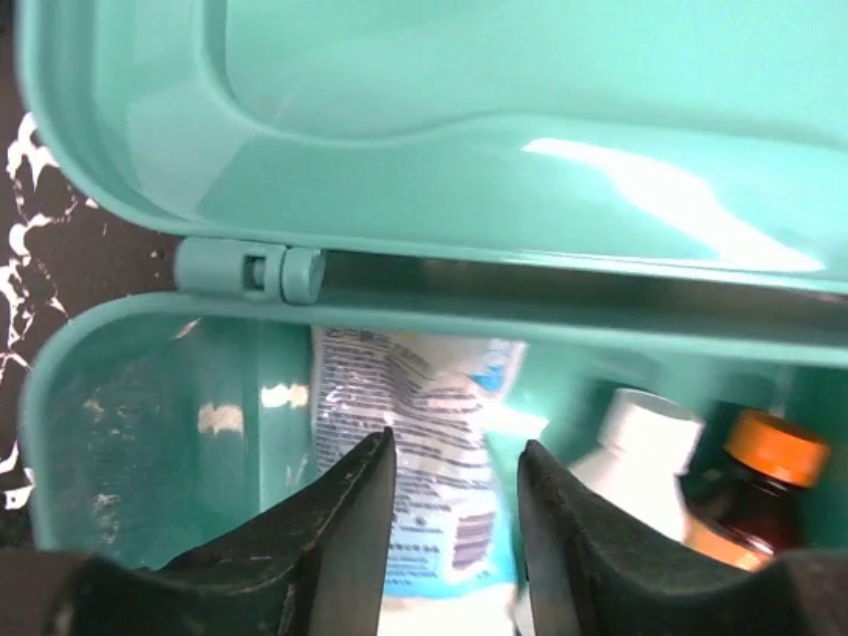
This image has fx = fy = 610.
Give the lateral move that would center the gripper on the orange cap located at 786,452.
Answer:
For the orange cap located at 786,452: 11.3 centimetres to the right.
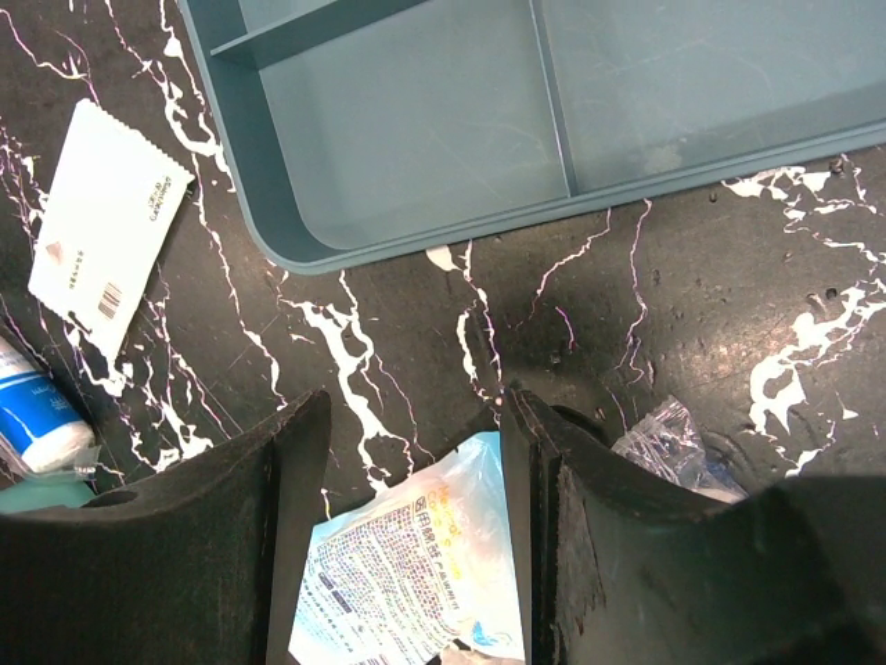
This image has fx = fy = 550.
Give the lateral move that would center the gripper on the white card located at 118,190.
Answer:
For the white card located at 118,190: 12.8 centimetres to the left.
